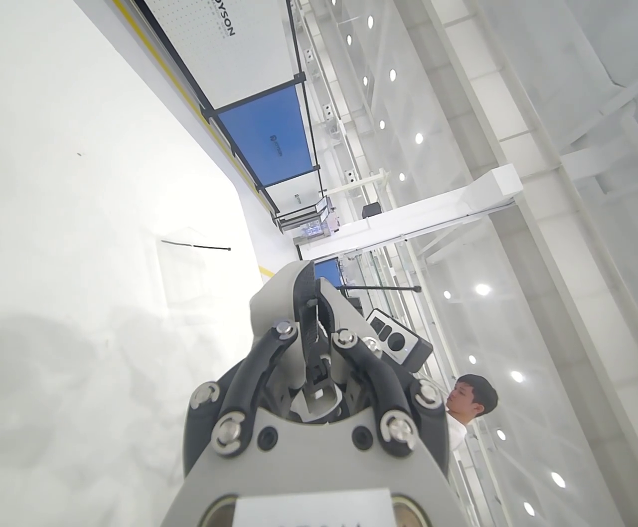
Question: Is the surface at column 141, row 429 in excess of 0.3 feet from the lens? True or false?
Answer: True

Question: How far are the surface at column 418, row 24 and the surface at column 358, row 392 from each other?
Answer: 15.7 feet

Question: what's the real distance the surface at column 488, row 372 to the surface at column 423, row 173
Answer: 11.1 feet

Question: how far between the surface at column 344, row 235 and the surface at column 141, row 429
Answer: 11.4 feet

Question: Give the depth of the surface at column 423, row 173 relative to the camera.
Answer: 12.3 feet

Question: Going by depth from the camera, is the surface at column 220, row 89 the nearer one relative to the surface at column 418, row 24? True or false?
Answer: True

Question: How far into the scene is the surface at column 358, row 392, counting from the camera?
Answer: 0.3 feet

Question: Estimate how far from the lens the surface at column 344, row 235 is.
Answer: 11.6 feet

